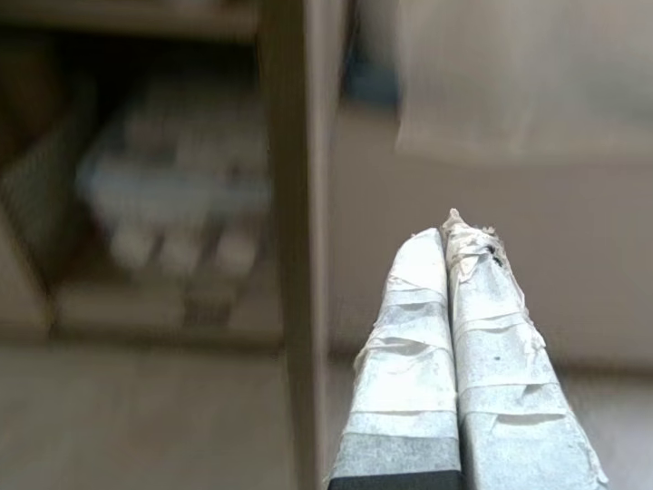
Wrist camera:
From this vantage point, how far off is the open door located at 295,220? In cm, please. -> 22.3 cm
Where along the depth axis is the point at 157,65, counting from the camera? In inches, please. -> 42.2 in
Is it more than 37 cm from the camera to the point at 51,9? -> yes
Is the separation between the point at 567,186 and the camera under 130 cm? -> yes
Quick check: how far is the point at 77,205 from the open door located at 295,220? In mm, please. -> 921 mm
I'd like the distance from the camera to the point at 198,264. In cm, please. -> 90.2 cm
